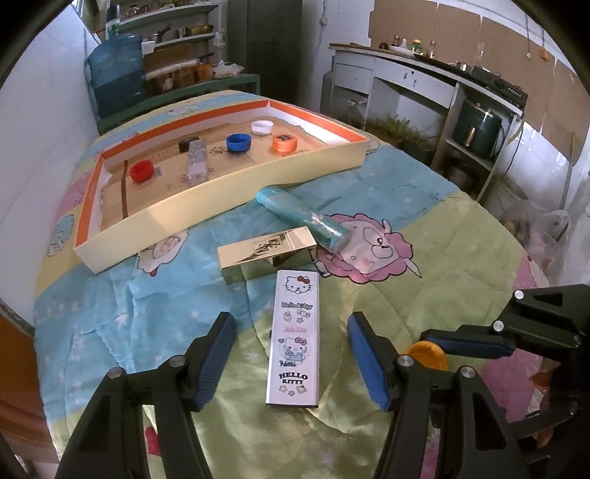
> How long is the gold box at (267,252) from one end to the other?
~59 mm.
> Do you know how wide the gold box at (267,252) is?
~24 mm.
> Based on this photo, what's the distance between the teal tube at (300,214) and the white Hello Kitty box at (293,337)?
~91 mm.
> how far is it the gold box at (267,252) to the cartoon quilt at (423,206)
~170 mm.
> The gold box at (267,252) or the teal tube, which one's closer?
The gold box.
